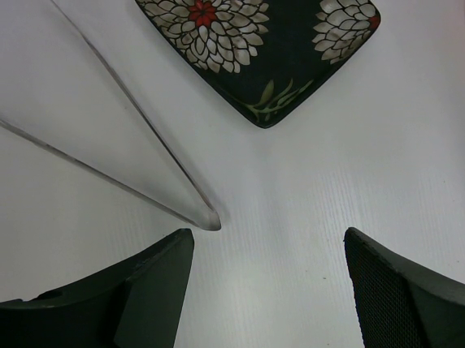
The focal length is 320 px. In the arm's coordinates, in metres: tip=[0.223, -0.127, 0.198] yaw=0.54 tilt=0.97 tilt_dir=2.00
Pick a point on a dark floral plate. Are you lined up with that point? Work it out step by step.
Dark floral plate: at (264, 53)
Going straight down, the gripper lands at: (239, 229)
Gap right in the picture ≈ 0.023 m
Gap up in the picture ≈ 0.187 m
Picture right, in the arm's axes = (cos(yaw), sin(yaw)) = (cos(0.54), sin(0.54)) = (0.858, 0.514)
Picture up, in the arm's axes = (-sin(yaw), cos(yaw)) = (-0.514, 0.858)
Move = gap right × picture right + gap up × picture up = 0.023 × (0.858, 0.514) + 0.187 × (-0.514, 0.858) = (-0.076, 0.172) m
New position = tip + move = (0.223, -0.127) + (-0.076, 0.172) = (0.147, 0.045) m
Distance to move = √((-0.076)² + 0.172²) = 0.188 m
Lined up (within 0.02 m)? 0.188 ≥ 0.02, so no
